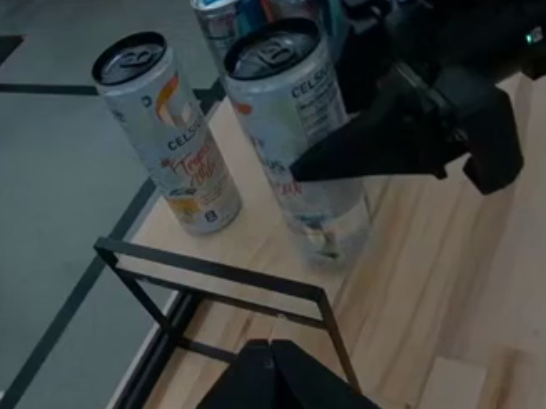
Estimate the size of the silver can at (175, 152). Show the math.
Real span ≈ 15.6 cm
Opposite edges: (120, 40), (214, 230)
Span in pixels = √((214 − 120)² + (230 − 40)²) = 212 px
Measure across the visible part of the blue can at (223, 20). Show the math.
Real span ≈ 4.7 cm
Opposite edges: (202, 30), (260, 5)
Span in pixels = √((260 − 202)² + (30 − 5)²) = 63 px
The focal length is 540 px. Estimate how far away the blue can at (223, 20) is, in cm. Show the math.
Depth = focal length × real span / span in pixels = 540 × 4.7 / 63 = 40.3 cm
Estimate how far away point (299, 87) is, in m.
0.277
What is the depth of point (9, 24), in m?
3.480
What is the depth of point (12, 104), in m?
2.832
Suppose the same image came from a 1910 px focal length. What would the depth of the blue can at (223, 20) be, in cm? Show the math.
Depth = focal length × real span / span in pixels = 1910 × 4.7 / 63 = 142.5 cm
